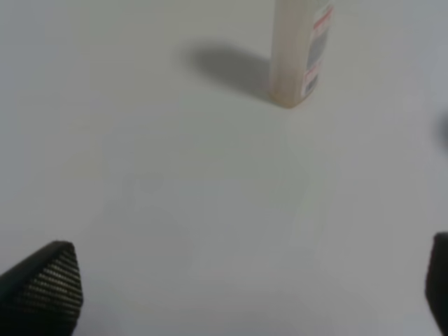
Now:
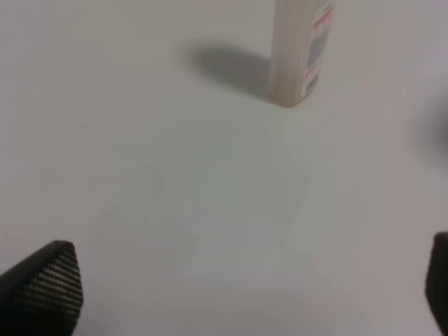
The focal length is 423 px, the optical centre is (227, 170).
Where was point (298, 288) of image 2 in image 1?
[298, 289]
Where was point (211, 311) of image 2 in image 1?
[211, 311]
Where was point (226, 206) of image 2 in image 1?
[225, 206]
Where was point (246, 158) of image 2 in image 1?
[246, 158]
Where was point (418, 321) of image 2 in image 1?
[418, 322]
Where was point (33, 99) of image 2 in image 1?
[32, 99]
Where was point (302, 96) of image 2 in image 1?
[302, 96]
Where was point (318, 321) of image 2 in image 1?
[317, 322]
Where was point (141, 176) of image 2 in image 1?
[141, 177]
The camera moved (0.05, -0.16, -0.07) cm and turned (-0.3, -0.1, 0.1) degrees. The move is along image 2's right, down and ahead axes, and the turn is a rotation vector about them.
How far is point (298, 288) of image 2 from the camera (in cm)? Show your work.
Match in image 1: (298, 289)
Lens distortion: small
With the camera's turn undone = (298, 289) rotated by (0.3, 0.1, -0.1) degrees = (299, 287)
Shift in x = 299 - 298 = 1 px, too small to triangulate
Depth by eye ≈ 32.1 cm
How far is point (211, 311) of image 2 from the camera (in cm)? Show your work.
Match in image 1: (211, 311)
Lens distortion: small
With the camera's turn undone = (211, 311) rotated by (0.3, 0.1, -0.1) degrees = (212, 309)
Shift in y = 309 - 311 = -2 px, too small to triangulate
Depth by eye ≈ 30.9 cm
